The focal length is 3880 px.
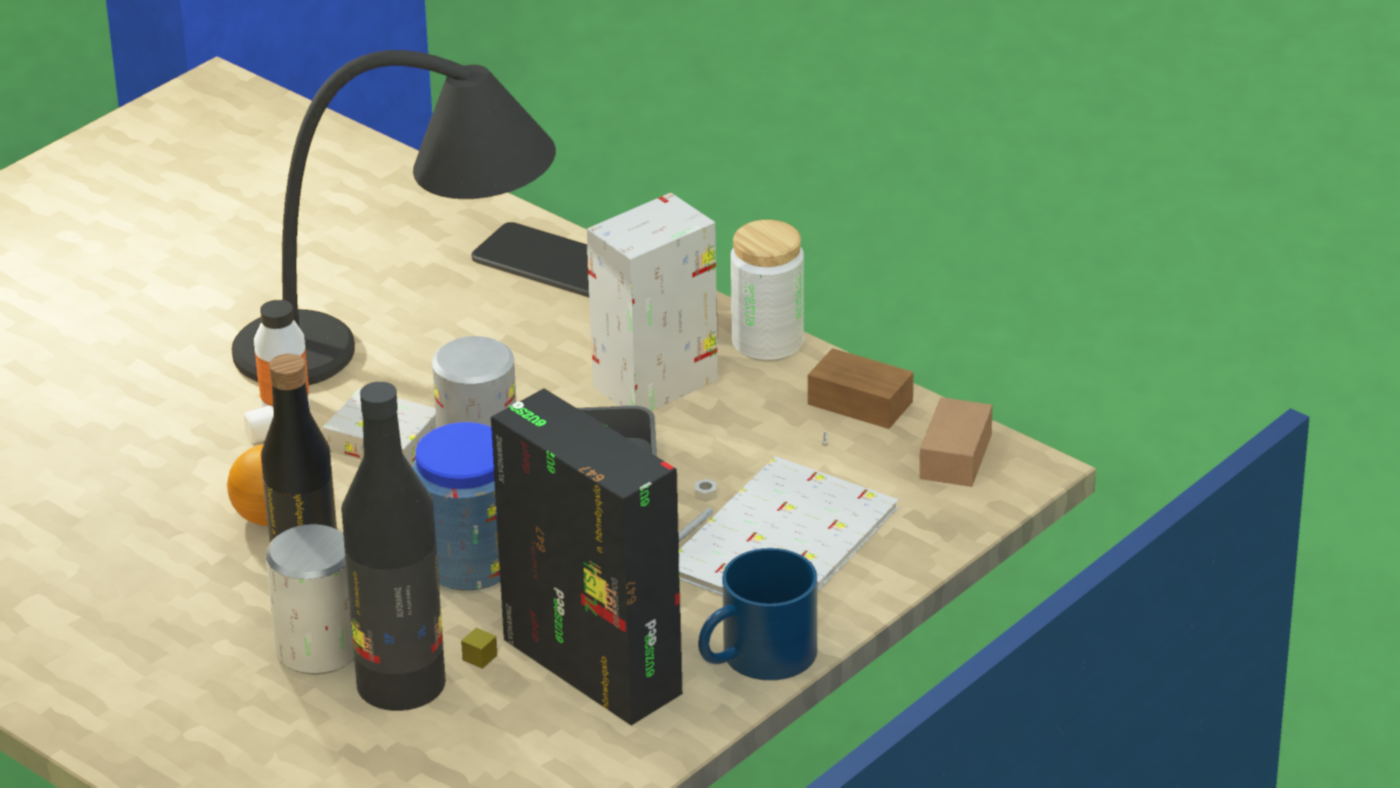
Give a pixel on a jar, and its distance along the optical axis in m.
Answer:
[462, 503], 3.329 m

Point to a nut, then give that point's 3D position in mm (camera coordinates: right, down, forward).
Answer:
(705, 490), at (5, 87, 3488)

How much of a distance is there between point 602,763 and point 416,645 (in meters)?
0.184

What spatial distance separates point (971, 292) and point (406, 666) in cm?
210.3

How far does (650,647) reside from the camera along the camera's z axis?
3.208 metres

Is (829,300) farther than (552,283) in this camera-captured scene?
Yes

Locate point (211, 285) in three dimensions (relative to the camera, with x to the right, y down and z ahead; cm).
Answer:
(-47.8, -10.6, 379.6)

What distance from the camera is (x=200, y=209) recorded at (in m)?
3.911

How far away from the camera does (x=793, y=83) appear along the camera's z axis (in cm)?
567.1

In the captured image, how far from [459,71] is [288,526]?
456mm

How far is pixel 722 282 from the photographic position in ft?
17.195

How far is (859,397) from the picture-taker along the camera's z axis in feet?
11.733

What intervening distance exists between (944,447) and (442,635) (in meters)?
0.520

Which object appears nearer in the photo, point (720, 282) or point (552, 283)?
point (552, 283)

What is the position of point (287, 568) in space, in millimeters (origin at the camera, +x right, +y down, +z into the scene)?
(-345, 146, 3241)

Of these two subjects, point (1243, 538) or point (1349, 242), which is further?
point (1349, 242)

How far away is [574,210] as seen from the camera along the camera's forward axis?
539.6cm

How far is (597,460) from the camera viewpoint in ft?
10.312

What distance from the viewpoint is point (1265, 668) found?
3.454 m
